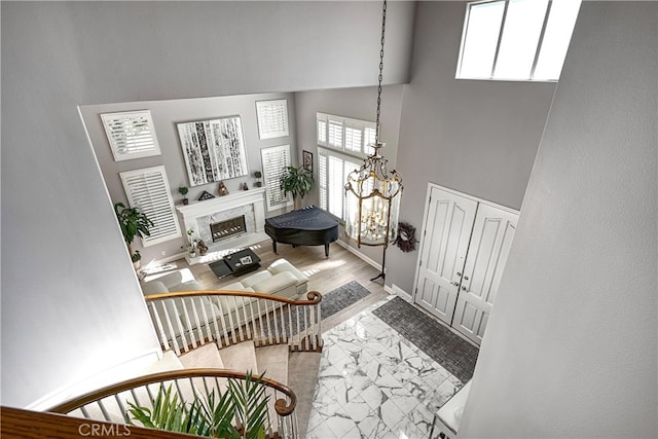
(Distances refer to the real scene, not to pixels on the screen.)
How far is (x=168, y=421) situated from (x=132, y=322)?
5.37 ft

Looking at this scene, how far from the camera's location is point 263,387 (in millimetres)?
2424

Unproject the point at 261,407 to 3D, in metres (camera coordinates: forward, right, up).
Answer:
(2.05, -0.42, -1.18)

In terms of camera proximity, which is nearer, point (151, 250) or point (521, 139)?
point (521, 139)

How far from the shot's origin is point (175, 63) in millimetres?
2861

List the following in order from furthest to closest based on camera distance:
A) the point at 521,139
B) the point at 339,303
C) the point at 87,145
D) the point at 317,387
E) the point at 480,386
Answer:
the point at 339,303 > the point at 317,387 > the point at 521,139 > the point at 87,145 > the point at 480,386

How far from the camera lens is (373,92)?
18.5 feet

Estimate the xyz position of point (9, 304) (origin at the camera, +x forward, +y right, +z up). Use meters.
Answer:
(2.45, -2.41, -0.64)

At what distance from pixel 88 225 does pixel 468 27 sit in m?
4.58

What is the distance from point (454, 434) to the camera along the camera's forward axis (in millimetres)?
2934

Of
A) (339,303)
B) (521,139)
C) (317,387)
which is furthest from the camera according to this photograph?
(339,303)

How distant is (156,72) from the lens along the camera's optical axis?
9.19 feet

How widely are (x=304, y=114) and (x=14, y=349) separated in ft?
21.3

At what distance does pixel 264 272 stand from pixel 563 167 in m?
5.22

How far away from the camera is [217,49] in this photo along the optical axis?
119 inches

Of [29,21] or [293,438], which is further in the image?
[293,438]

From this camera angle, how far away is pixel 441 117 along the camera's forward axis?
446cm

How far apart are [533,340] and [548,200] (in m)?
0.66

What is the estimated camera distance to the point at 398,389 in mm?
4297

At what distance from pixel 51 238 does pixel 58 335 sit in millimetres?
876

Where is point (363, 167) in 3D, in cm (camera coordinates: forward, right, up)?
(285, 30, 46)

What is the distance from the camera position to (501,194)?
4039 mm

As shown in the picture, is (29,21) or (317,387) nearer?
(29,21)
